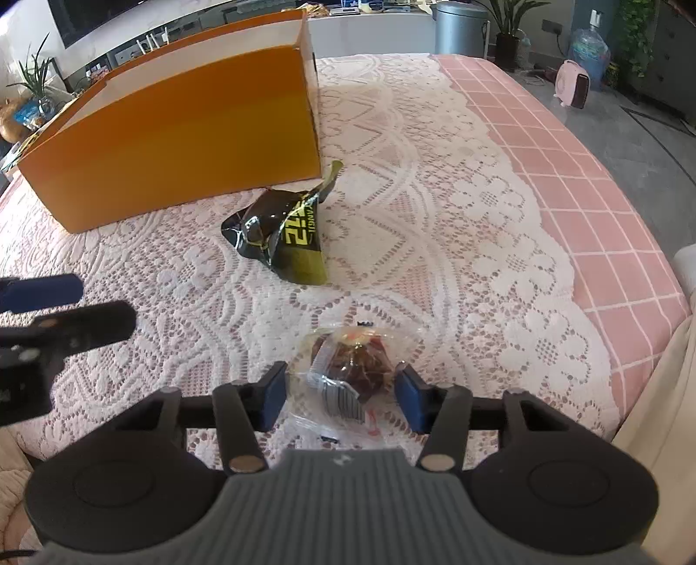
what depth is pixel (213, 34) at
Measured from the camera, pixel (213, 34) is 27.5 cm away.
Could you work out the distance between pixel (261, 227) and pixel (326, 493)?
The estimated distance from pixel (326, 493) to pixel (261, 227) is 17.2 cm.
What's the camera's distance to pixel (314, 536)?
The estimated depth of pixel (314, 536) from the camera is 4.1 cm.
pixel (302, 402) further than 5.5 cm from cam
Yes.
